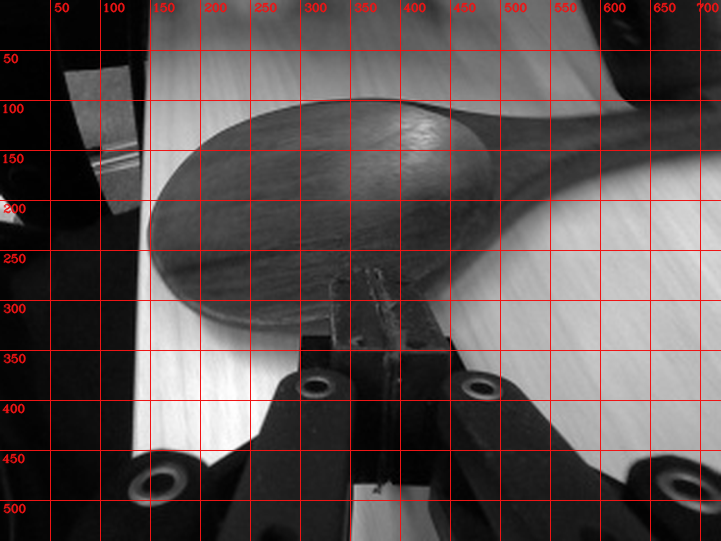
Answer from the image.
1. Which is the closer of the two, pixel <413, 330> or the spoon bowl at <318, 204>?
pixel <413, 330>
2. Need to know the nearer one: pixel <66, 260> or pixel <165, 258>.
pixel <165, 258>
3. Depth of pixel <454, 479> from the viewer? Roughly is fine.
approximately 7 cm
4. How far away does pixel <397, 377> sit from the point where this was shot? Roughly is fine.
approximately 7 cm
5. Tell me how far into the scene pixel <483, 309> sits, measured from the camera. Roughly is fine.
approximately 12 cm
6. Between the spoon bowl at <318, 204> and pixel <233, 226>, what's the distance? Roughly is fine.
approximately 2 cm
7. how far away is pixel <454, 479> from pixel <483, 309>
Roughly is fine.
approximately 6 cm
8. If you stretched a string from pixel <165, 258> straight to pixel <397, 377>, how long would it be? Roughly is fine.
approximately 8 cm
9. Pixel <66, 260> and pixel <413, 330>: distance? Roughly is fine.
approximately 20 cm
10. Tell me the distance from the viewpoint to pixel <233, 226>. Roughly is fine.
approximately 12 cm
